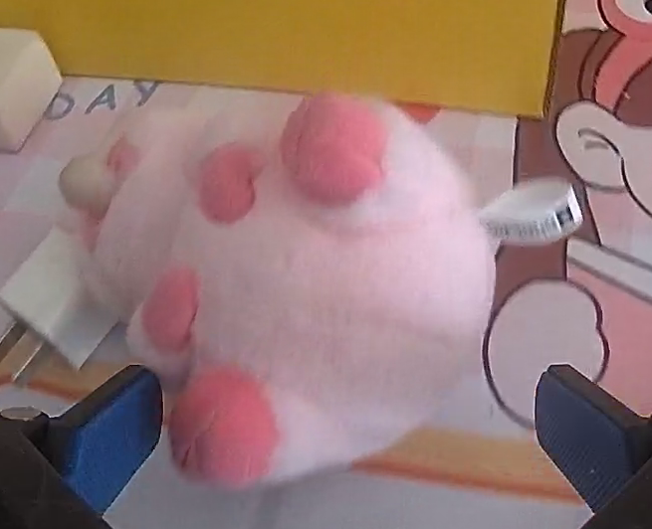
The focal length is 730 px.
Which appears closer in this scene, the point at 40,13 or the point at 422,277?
the point at 422,277

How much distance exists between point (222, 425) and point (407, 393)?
0.038m

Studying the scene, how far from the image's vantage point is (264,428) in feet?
0.463

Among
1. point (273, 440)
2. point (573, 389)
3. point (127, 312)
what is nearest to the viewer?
point (573, 389)

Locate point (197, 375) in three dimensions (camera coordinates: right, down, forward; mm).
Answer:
(-26, 22, 147)

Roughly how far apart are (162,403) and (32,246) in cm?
12.3

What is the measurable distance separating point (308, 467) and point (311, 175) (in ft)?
0.194

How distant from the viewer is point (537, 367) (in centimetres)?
19.2

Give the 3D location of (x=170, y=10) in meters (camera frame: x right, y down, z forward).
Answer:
(-0.052, -0.084, 0.235)

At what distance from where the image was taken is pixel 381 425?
15.0 centimetres

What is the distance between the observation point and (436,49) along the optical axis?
223mm

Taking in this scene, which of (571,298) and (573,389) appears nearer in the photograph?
(573,389)

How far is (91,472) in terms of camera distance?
105 millimetres

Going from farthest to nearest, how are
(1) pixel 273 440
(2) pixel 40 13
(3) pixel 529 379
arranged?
(2) pixel 40 13 > (3) pixel 529 379 > (1) pixel 273 440

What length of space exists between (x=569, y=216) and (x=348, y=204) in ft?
0.159

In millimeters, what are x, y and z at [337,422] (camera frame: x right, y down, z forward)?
(2, 31, 146)

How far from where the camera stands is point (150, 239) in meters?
0.159

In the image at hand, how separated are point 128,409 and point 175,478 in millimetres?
75

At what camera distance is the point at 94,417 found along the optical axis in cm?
11.0

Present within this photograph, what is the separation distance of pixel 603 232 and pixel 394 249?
0.327 ft

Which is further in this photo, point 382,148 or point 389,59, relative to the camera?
point 389,59

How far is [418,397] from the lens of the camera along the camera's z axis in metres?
0.151

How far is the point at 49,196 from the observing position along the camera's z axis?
0.811 ft
